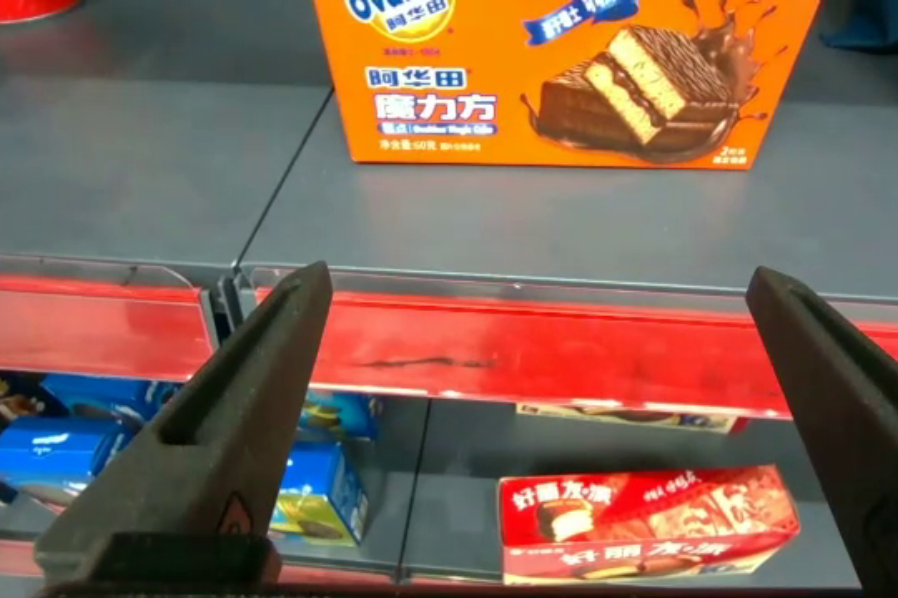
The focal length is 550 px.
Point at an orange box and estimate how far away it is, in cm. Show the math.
Location: (556, 75)
Edges: (333, 84), (785, 84)
Size in the image = 785 − 333 = 452 px
Physical size ≈ 17.4 cm
Distance from the camera = focal length × physical size / size in the image = 550 × 17.4 / 452 = 21.2 cm
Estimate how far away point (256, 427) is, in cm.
8.3
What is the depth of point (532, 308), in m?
0.19
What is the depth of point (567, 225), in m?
0.21
